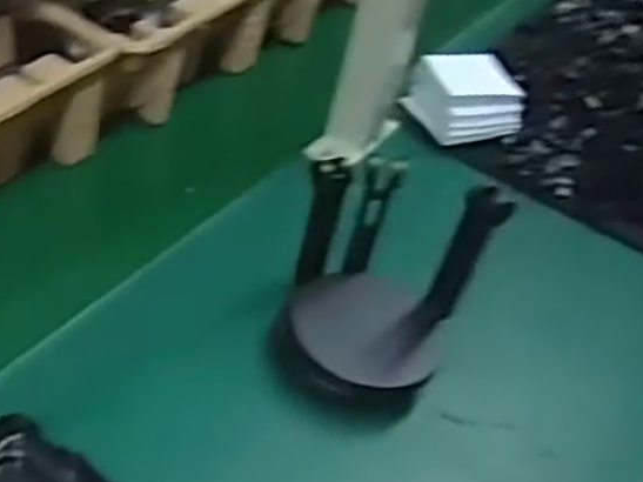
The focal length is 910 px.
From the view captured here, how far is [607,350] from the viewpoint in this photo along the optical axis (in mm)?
691

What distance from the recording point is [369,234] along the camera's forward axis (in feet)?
2.173

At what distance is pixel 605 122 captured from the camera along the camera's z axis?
87.7cm

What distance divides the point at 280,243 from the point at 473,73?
291 millimetres

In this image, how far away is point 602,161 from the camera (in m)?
0.854

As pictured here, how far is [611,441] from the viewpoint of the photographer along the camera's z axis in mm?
642

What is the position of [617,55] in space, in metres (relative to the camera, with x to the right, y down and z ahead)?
(0.261, -0.174, 0.927)

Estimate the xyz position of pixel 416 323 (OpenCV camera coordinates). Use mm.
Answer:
(58, 56, 660)

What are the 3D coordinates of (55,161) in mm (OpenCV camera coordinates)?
(-226, -67, 745)

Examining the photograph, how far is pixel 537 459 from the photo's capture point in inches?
25.20

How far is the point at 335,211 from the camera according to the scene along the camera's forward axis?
2.151 feet

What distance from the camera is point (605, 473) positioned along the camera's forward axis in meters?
0.629

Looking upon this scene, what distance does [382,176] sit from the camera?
631mm
